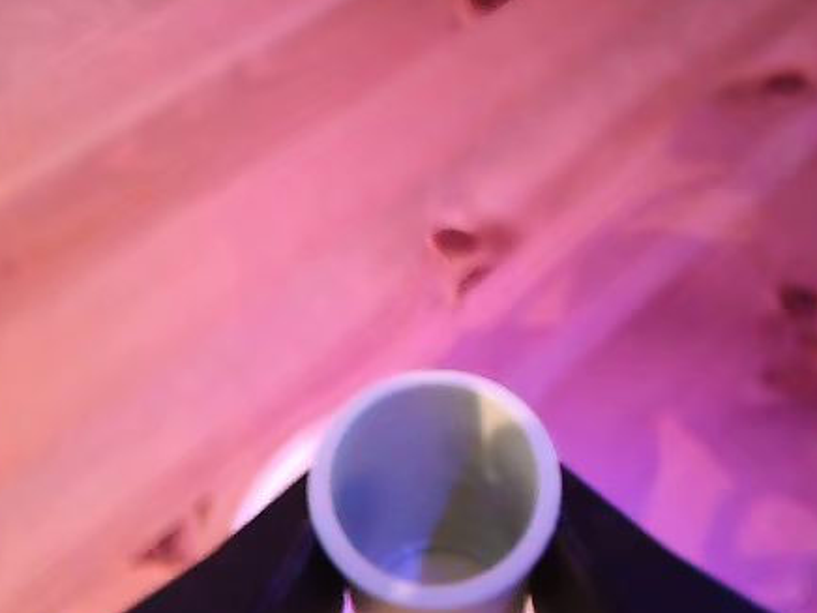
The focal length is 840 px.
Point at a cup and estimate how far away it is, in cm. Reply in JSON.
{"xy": [435, 477], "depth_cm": 12.1}
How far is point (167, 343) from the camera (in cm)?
29.1
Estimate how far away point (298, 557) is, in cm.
9.4
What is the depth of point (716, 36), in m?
0.365
